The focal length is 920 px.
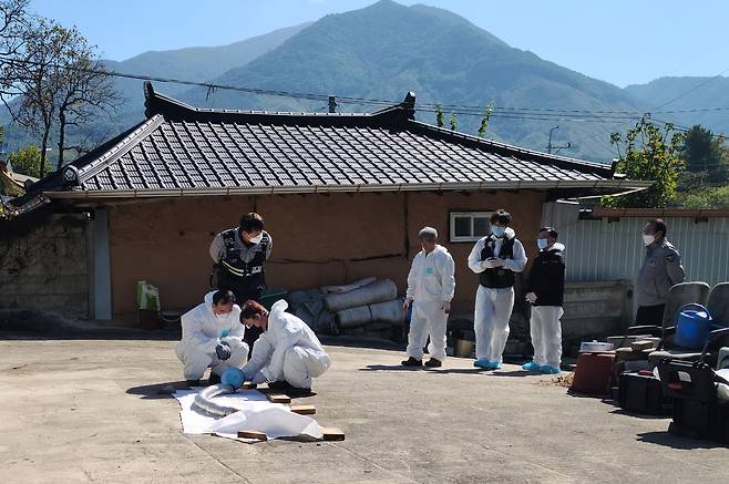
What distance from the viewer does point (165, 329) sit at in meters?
14.3

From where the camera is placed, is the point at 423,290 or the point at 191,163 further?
the point at 191,163

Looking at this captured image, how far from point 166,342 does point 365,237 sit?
4403 mm

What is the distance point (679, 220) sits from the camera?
18.5 metres

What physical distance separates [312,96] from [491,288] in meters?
25.5

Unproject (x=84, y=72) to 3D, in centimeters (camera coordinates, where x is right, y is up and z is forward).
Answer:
(-876, 531, 2866)

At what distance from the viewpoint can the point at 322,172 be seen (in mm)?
15320

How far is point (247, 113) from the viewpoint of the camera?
17656mm

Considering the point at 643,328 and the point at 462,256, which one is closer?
the point at 643,328

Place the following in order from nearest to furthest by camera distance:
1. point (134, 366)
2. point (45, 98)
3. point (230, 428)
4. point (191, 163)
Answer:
point (230, 428)
point (134, 366)
point (191, 163)
point (45, 98)

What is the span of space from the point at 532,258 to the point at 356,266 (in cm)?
350

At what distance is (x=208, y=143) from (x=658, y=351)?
9363 millimetres

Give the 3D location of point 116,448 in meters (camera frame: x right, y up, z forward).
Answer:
(-1.59, -1.32, 5.87)

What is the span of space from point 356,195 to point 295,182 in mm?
1544

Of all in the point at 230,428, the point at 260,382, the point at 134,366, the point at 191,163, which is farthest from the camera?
the point at 191,163

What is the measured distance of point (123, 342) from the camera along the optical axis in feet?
41.8

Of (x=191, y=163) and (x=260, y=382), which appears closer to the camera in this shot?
(x=260, y=382)

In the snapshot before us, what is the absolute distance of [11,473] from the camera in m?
5.23

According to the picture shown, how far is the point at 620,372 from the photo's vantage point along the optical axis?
9180mm

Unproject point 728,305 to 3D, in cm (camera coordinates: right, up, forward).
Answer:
(361, -63, 907)

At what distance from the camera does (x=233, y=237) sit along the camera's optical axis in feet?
29.8

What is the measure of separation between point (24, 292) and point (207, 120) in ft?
16.6

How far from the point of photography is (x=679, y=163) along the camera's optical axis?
3097 centimetres
